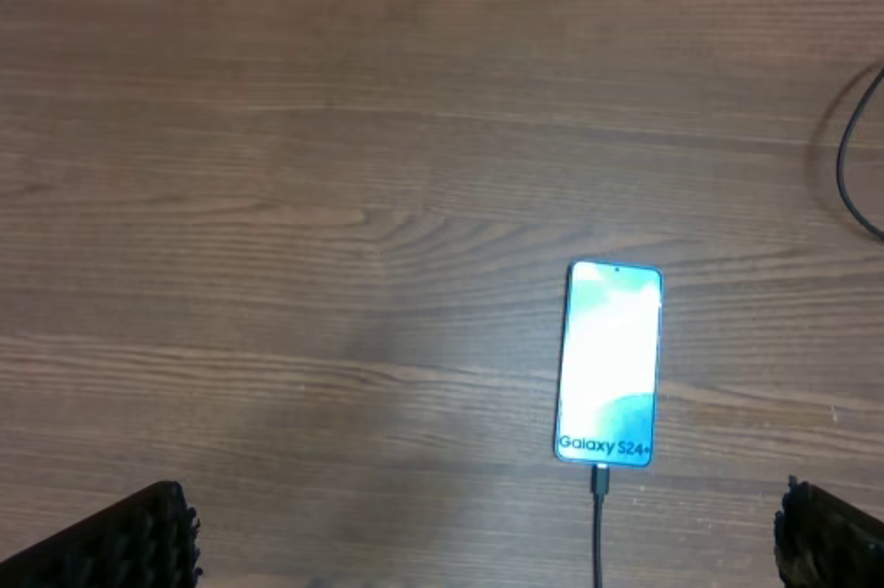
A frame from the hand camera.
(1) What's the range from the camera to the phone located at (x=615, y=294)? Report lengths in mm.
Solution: 453 millimetres
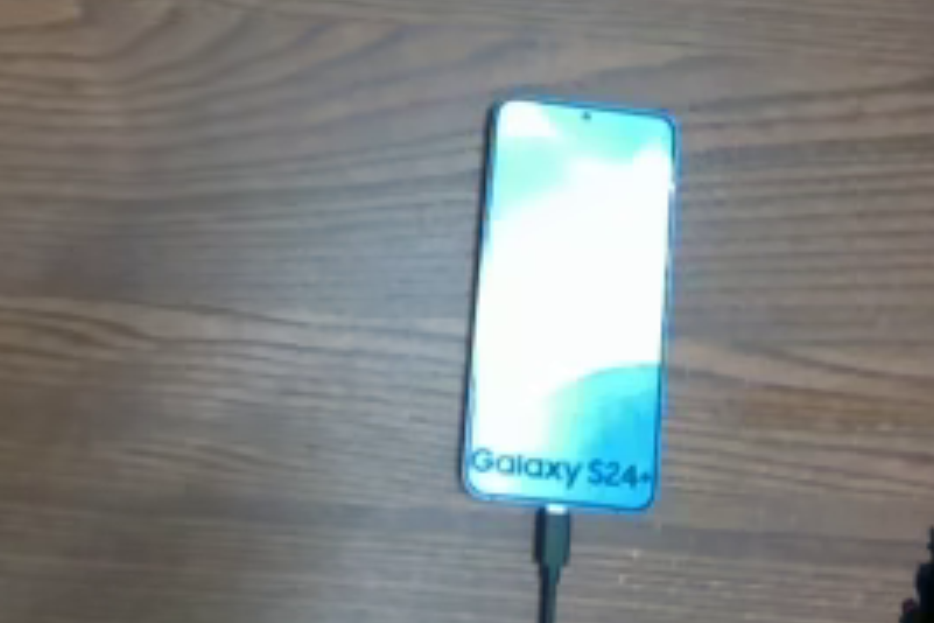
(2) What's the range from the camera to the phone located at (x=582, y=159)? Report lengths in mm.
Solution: 454 millimetres
